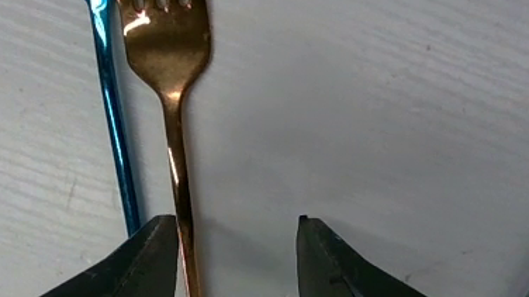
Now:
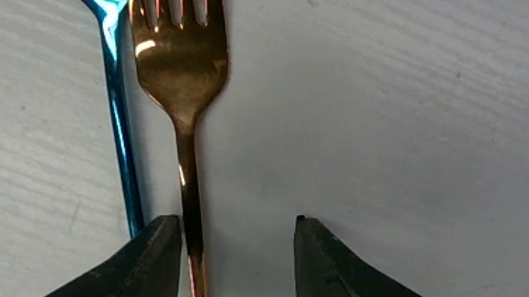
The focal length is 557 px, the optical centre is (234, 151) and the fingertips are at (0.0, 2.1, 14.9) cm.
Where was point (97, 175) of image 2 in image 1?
[92, 153]
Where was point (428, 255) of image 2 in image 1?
[407, 223]
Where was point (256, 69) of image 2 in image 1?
[238, 48]
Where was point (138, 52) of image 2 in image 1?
[126, 33]
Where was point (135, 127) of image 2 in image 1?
[126, 106]
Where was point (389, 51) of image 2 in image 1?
[362, 27]
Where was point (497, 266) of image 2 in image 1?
[473, 232]
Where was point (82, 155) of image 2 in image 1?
[77, 134]
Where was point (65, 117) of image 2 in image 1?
[60, 98]
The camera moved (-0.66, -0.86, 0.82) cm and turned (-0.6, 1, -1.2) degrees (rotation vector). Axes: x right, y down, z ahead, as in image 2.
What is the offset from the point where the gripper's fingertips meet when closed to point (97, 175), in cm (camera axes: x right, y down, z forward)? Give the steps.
Same point in image 1: (92, 153)
Lens distortion: small
With the camera's turn undone = (92, 153) rotated by (0.6, -1, 1.2) degrees = (82, 144)
Disparity in y = 144 - 175 = -31 px
Pixels from centre = 144 - 151 = -7 px
Depth = (focal length * move down - pixels from centre * move ahead) / disparity = (557 * (-0.86) - (-7) * 0.82) / (-31) = (-479.02 - (-5.74)) / (-31) = -473.28 / (-31) = 15.3 cm
Right of the camera = (x - centre x) * depth / focal length = (97 - 234) * 15.3 / 557 = -3.8 cm
Down from the camera = (y - centre y) * depth / focal length = (175 - 151) * 15.3 / 557 = 0.7 cm
Offset = (right, down, depth) - fingertips = (-3.8, 0.7, 15.3) - (0.0, 2.1, 14.9) = (-3.8, -1.4, 0.4) cm
Would the fingertips close on that exact spot? maybe
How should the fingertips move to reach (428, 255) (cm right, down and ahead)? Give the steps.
Same point in image 1: (407, 223)
Lens distortion: small
With the camera's turn undone = (407, 223) rotated by (0.6, -1, 1.2) degrees = (395, 220)
Disparity in y = 220 - 255 = -35 px
Pixels from centre = 220 - 151 = 69 px
Depth = (focal length * move down - pixels from centre * move ahead) / disparity = (557 * (-0.86) - 69 * 0.82) / (-35) = (-479.02 - 56.58) / (-35) = -535.6 / (-35) = 15.3 cm
Right of the camera = (x - centre x) * depth / focal length = (428 - 234) * 15.3 / 557 = 5.3 cm
Down from the camera = (y - centre y) * depth / focal length = (255 - 151) * 15.3 / 557 = 2.9 cm
Offset = (right, down, depth) - fingertips = (5.3, 2.9, 15.3) - (0.0, 2.1, 14.9) = (5.3, 0.8, 0.4) cm
Would the fingertips close on that exact spot? no
